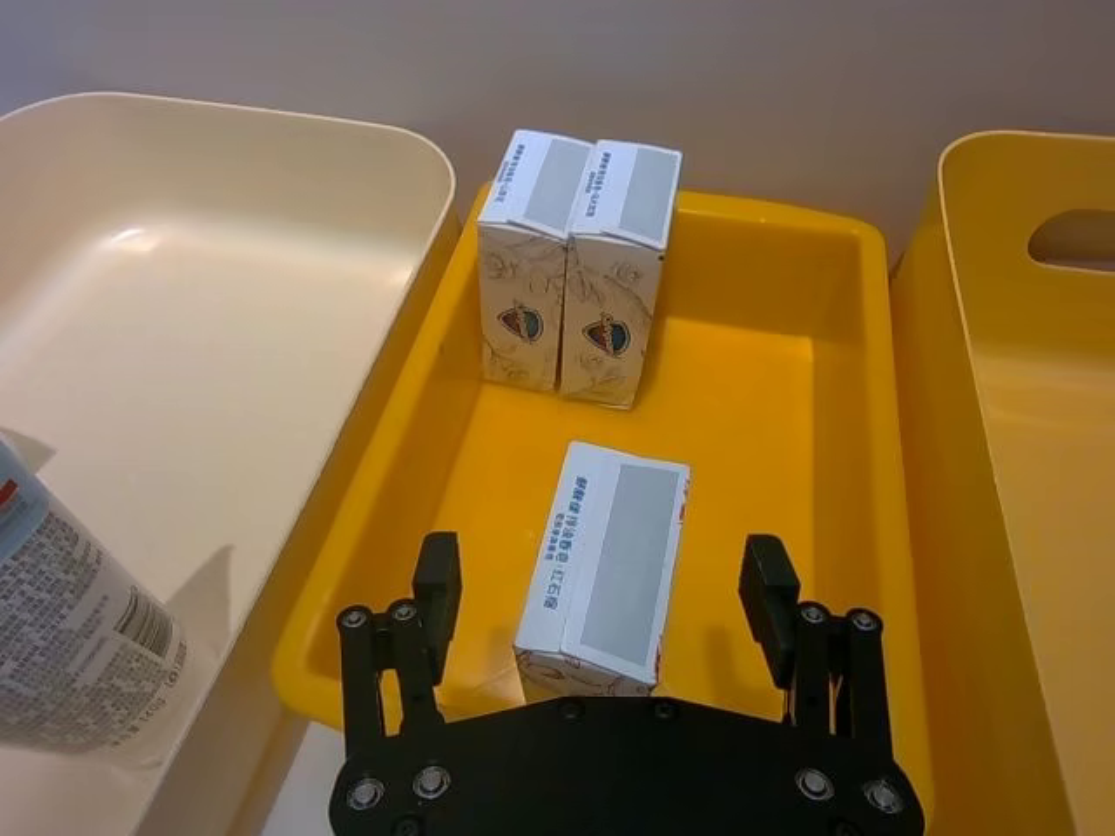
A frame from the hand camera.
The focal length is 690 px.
**Which one is more in the foreground, the deep yellow bin at pixel (769, 382) or the carton at pixel (624, 201)?
Options: the carton | the deep yellow bin**
the carton

**how long the carton at pixel (624, 201) in real life
Options: 11.0 cm | 20.9 cm**
11.0 cm

**6 cm of clearance, enough for the carton at pixel (624, 201)?
Options: Yes | No**
Yes

